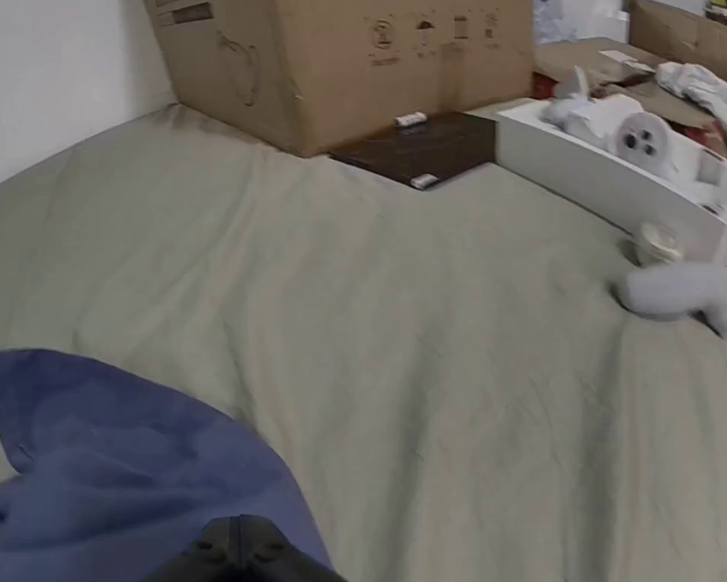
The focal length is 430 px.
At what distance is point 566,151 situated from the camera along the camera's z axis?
436 mm

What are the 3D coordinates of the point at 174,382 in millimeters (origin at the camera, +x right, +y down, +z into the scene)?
(-129, 62, 270)

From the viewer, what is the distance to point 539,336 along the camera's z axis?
301 mm

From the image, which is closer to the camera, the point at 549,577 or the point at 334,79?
the point at 549,577

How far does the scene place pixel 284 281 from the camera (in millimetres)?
353

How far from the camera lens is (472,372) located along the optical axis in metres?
0.278

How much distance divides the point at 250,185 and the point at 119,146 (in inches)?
16.68

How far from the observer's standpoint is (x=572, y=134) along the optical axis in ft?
1.434

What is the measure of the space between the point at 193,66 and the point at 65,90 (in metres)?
0.331

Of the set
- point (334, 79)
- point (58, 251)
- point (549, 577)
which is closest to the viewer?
point (549, 577)

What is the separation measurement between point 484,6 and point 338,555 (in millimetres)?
756

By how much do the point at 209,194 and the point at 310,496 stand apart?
15.34 inches

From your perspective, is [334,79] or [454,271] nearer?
[454,271]

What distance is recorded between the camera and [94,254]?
410mm

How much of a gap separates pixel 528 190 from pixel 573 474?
12.86 inches

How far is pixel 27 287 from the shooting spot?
374 mm

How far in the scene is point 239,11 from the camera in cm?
50.1

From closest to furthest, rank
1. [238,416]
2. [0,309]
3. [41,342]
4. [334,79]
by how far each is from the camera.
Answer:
[238,416] → [41,342] → [0,309] → [334,79]

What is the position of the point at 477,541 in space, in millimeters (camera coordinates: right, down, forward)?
(66, 122, 194)

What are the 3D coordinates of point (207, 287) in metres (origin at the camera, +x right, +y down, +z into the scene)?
(-0.131, -0.004, 0.349)

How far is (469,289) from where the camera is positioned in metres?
0.340

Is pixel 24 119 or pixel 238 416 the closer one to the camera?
pixel 238 416

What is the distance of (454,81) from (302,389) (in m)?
0.582
